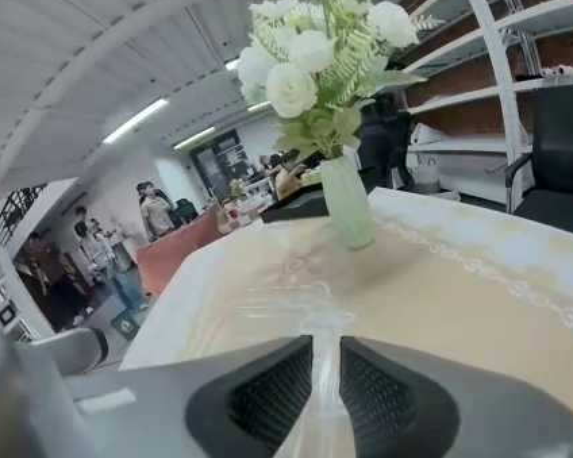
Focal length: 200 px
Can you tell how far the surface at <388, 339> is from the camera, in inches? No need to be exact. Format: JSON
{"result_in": 5}
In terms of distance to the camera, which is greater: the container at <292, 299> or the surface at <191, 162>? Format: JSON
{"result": "surface at <191, 162>"}
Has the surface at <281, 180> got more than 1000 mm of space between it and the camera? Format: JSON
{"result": true}
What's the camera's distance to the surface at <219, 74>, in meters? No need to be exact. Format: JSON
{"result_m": 3.26}
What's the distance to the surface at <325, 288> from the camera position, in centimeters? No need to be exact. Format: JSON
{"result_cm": 23}
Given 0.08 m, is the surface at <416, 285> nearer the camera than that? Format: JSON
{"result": false}
